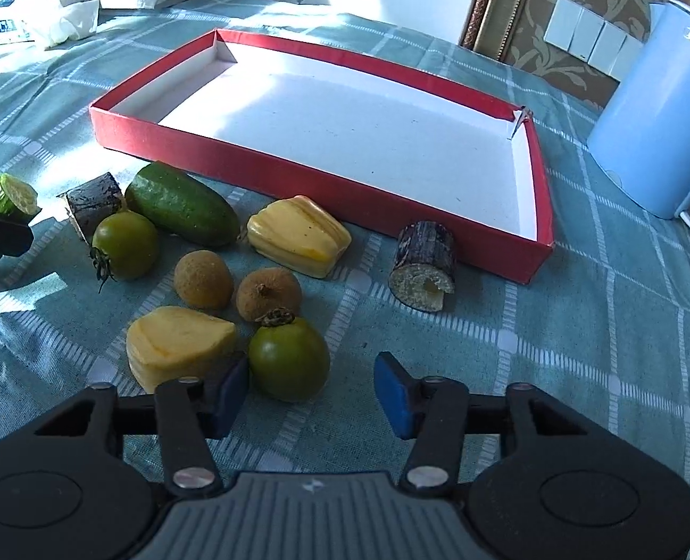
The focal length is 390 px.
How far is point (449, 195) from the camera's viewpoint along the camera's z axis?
0.887ft

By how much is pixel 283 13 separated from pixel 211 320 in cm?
50.5

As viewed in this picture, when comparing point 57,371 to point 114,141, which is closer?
point 57,371

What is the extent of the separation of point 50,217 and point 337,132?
214 millimetres

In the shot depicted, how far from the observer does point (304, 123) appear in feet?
0.954

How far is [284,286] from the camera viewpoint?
0.177 metres

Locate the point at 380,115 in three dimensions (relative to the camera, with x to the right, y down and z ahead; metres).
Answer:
(0.031, -0.138, 0.317)

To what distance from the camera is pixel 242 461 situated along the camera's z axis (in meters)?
0.148

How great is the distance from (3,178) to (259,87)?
0.232m

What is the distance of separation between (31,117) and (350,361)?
0.339m

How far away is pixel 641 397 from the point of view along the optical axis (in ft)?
0.665

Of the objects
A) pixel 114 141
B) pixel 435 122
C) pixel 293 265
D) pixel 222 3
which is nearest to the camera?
pixel 293 265

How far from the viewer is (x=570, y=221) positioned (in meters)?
0.293

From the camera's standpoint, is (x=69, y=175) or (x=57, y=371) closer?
(x=57, y=371)

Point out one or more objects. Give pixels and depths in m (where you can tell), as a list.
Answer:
- red tray [315,167]
- green tomato [289,361]: 0.150 m

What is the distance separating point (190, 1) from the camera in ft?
1.531

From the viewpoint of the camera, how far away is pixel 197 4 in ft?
1.504

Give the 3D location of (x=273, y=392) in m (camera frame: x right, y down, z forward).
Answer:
(-0.029, 0.046, 0.157)
